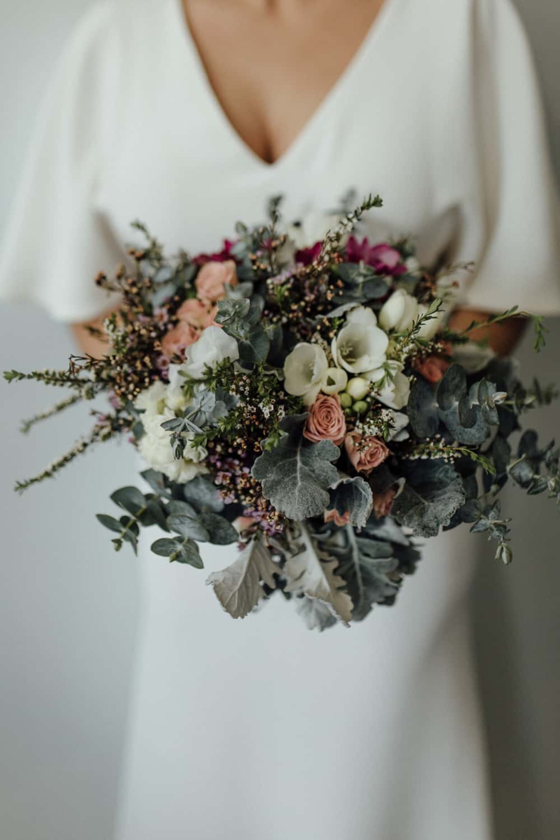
Q: Which is farther out, the surface at (x=389, y=22) or the dusty miller leaf at pixel (x=297, y=472)?
A: the surface at (x=389, y=22)
Q: depth check: the surface at (x=251, y=188) vs the peach-colored flower at pixel (x=326, y=421), which is farther
A: the surface at (x=251, y=188)
Q: What's the camera depth reading for the white carnation at pixel (x=165, y=451)?
A: 3.2ft
